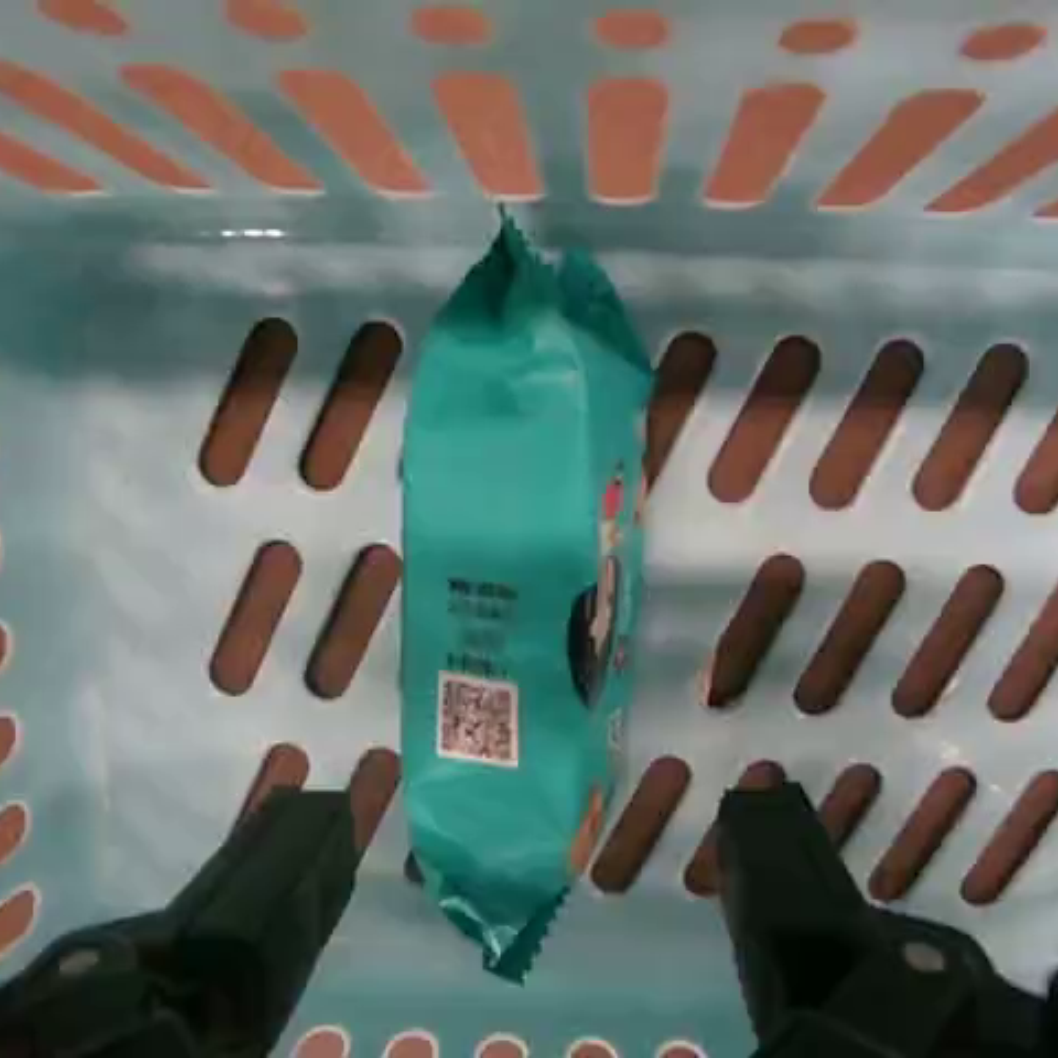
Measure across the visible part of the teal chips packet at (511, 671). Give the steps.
Real size ≈ 12.2 cm
Opposite edges: (494, 974), (537, 248)
Size in the image = √((537 - 494)² + (974 - 248)²) = 727 px
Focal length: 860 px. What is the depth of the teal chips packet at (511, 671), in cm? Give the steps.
Depth = focal length × real size / size in the image = 860 × 12.2 / 727 = 14.4 cm
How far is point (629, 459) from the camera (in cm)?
15.7
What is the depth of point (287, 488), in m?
0.183
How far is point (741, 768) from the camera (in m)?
0.193
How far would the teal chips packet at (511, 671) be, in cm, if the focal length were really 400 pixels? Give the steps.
Depth = focal length × real size / size in the image = 400 × 12.2 / 727 = 6.7 cm
